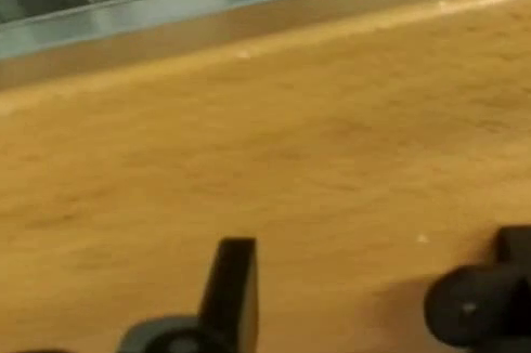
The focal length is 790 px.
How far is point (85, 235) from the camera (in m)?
0.23
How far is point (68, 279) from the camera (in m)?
0.23
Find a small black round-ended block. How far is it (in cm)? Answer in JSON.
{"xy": [471, 295], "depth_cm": 21.1}
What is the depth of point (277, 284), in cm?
23.6
